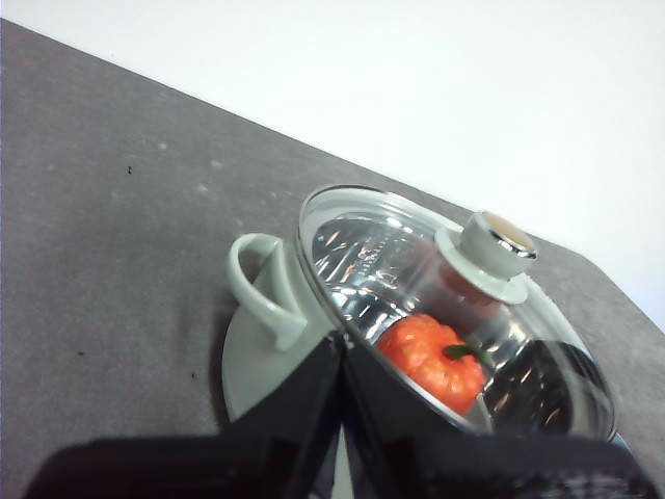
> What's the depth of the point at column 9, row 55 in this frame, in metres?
0.553 metres
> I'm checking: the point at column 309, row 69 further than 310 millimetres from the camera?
Yes
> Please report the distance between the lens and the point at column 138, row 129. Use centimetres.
56.9 centimetres
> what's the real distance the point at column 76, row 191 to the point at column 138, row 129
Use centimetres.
17.0 centimetres
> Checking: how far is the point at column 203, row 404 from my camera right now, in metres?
0.322 metres
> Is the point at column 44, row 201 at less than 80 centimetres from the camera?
Yes
